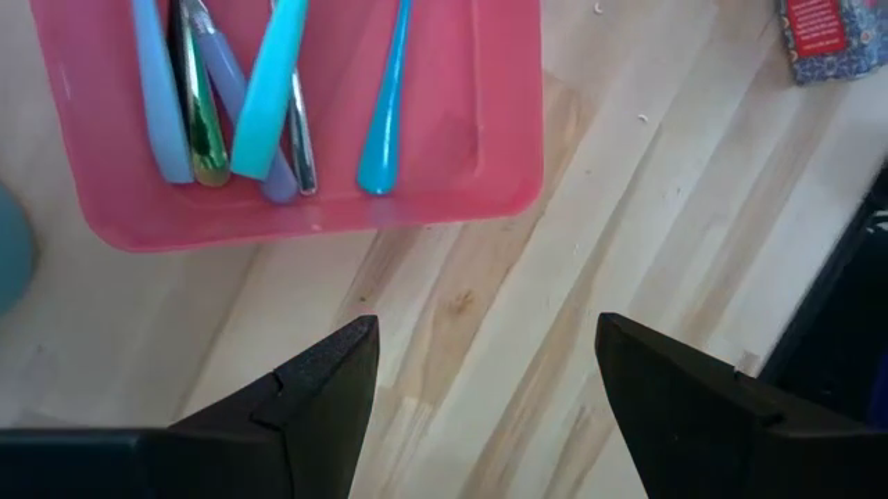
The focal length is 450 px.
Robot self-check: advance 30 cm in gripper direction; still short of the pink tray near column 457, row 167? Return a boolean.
False
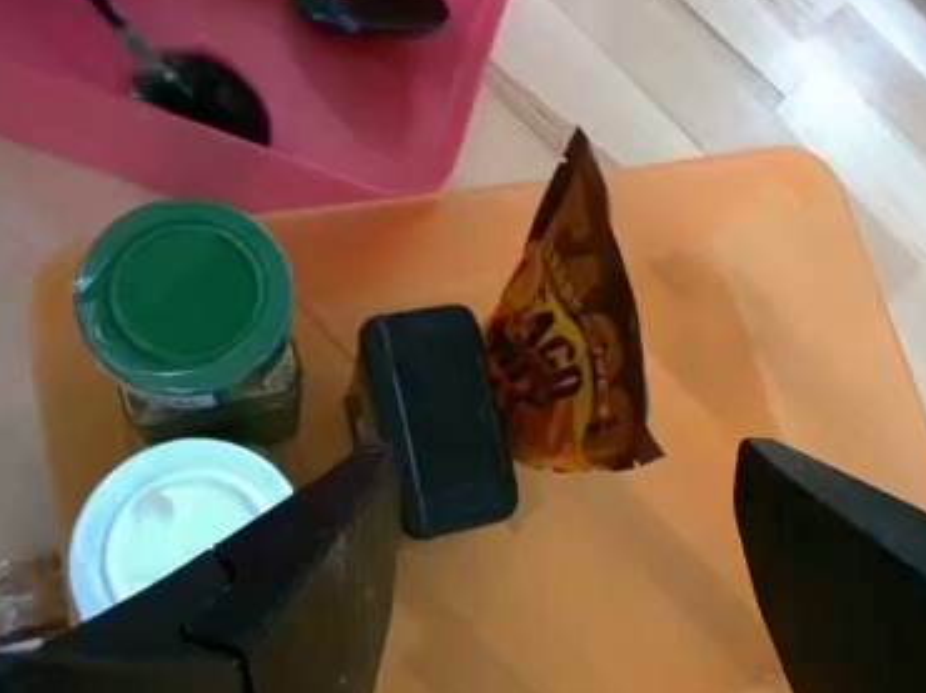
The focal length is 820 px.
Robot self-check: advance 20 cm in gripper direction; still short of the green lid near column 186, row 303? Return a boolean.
False
